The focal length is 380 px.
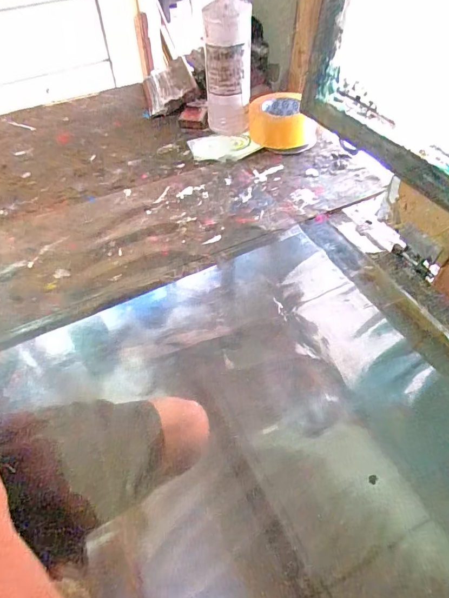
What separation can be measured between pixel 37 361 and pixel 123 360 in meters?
0.217

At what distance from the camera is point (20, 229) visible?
0.567 metres

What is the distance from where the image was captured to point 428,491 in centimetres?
88.0

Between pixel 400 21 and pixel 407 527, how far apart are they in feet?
3.203

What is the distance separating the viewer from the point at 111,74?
54.48 inches

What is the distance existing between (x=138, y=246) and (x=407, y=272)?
372 mm

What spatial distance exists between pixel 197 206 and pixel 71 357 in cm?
67.4

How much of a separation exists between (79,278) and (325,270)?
13.06 inches

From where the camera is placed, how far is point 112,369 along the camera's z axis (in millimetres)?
1067

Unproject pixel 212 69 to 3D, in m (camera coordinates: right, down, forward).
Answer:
(-0.020, -0.394, 0.634)

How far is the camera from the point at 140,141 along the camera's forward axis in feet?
2.333

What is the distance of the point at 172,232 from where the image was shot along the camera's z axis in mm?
565

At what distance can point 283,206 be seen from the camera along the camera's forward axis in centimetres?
59.7

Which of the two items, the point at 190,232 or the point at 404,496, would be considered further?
the point at 404,496

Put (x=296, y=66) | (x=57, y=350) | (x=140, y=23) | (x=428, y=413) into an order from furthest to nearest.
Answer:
(x=140, y=23) > (x=57, y=350) > (x=428, y=413) > (x=296, y=66)

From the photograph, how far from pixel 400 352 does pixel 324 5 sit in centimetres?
47.1

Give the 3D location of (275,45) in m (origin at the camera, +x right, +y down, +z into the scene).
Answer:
(0.102, -0.506, 0.736)

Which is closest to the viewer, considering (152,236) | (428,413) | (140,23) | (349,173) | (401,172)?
(401,172)

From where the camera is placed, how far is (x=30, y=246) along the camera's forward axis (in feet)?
1.793

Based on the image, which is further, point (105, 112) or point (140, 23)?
point (140, 23)

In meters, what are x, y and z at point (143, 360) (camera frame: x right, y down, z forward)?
(-0.223, 0.170, 1.059)

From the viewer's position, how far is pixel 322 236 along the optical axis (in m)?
0.552

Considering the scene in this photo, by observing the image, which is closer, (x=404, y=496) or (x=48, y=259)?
(x=48, y=259)
